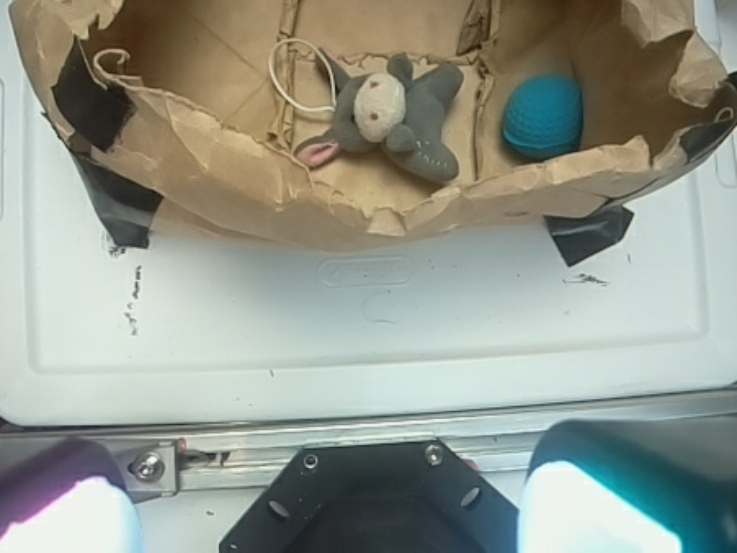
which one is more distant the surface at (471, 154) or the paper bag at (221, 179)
the surface at (471, 154)
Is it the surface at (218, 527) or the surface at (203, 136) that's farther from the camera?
the surface at (218, 527)
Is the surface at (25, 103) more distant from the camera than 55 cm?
nope
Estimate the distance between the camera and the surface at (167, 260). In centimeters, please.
27.3 cm
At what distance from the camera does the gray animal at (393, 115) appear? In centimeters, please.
25.1 cm
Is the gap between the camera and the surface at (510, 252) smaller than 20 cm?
nope
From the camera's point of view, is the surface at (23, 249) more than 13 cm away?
yep
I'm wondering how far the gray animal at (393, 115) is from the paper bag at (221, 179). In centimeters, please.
11.9 cm
